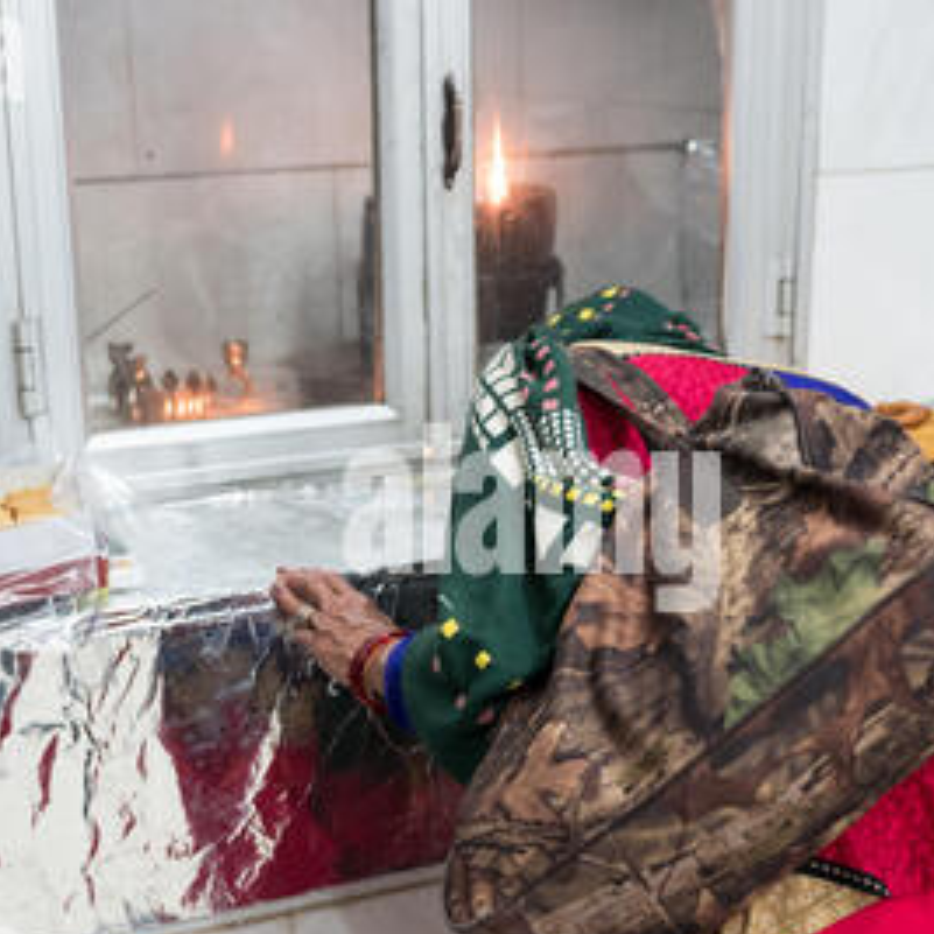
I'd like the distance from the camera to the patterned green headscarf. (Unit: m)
2.3 m
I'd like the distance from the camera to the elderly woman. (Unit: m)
2.3 m
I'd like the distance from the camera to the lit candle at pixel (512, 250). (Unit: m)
2.9 m
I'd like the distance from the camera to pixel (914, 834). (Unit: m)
2.3 m
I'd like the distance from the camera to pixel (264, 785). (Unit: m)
2.6 m
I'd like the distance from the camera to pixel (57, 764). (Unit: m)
2.5 m
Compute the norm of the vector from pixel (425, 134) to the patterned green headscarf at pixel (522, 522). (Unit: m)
0.7 m
